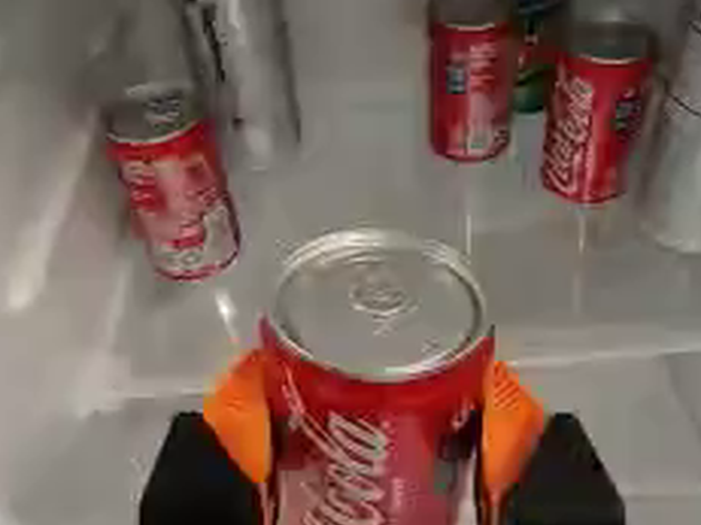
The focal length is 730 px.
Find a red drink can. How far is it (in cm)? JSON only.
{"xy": [171, 171], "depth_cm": 37.0}
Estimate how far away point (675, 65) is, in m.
0.363
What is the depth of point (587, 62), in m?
0.392
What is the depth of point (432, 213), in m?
0.475
